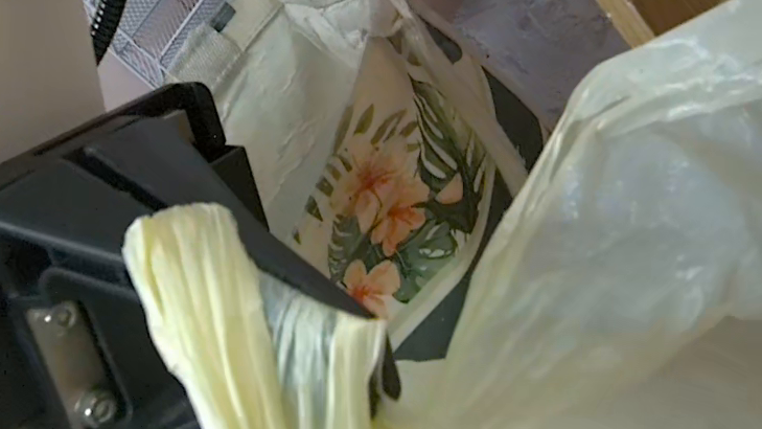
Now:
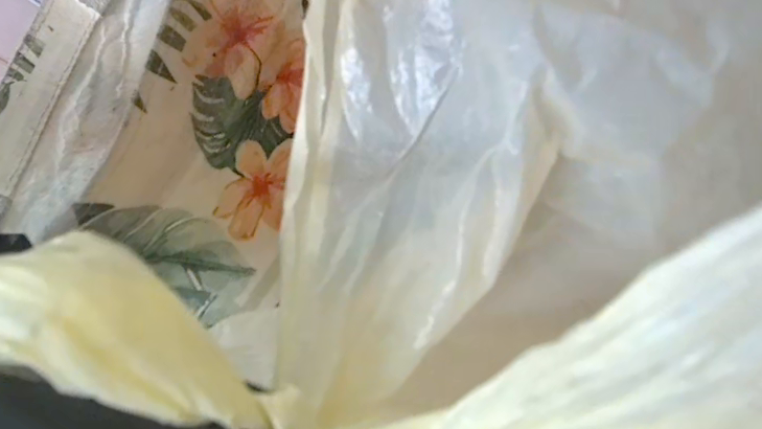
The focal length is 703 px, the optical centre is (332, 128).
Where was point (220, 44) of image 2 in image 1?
[354, 190]
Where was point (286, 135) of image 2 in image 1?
[385, 254]
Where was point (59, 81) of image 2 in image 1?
hidden
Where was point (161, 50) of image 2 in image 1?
[317, 197]
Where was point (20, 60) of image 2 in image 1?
hidden
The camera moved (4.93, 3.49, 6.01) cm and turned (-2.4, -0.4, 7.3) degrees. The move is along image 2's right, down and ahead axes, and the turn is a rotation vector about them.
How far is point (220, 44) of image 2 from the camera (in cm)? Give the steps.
Match in image 1: (354, 190)
Lens distortion: small
Without the rotation = (354, 190) rotated by (2.4, 0.4, -7.3) degrees = (365, 157)
Shift in x = 365 − 220 = 145 px
Pixels from centre = 365 − 332 = 33 px
Depth = (focal length × move right − pixels from centre × move ahead) / shift = (703 × 4.93 − 33 × 6.01) / 145 = (3465.79 − 198.33) / 145 = 3267.46 / 145 = 22.5 cm
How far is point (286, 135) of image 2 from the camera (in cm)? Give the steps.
Match in image 1: (385, 254)
Lens distortion: small
Without the rotation = (385, 254) rotated by (2.4, 0.4, -7.3) degrees = (403, 216)
Shift in x = 403 − 286 = 117 px
Pixels from centre = 403 − 332 = 71 px
Depth = (focal length × move right − pixels from centre × move ahead) / shift = (703 × 4.93 − 71 × 6.01) / 117 = (3465.79 − 426.71) / 117 = 3039.08 / 117 = 26.0 cm
